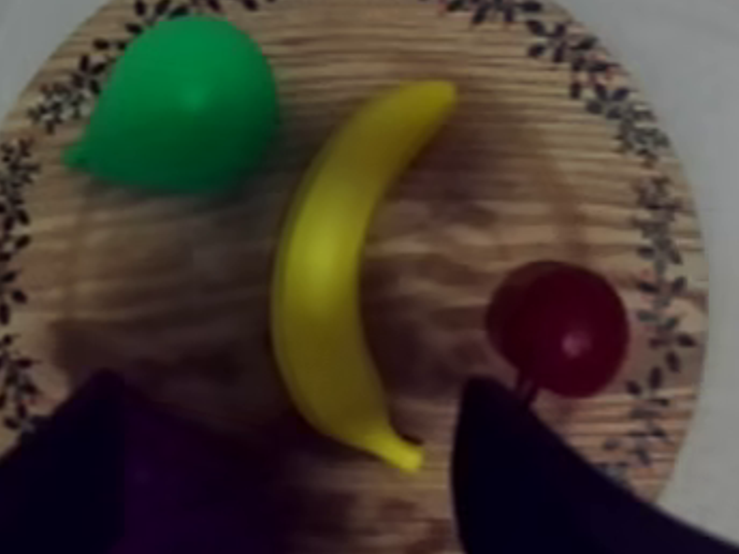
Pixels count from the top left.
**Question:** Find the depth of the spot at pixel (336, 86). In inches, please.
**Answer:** 13.1 inches

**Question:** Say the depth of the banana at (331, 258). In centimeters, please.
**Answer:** 29.5 centimeters

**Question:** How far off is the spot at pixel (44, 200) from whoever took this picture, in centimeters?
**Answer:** 32.6 centimeters

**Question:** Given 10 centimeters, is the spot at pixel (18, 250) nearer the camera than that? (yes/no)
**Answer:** no

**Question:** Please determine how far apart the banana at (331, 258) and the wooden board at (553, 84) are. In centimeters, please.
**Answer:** 11.6 centimeters

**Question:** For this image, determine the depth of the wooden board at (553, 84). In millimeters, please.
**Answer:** 324 millimeters

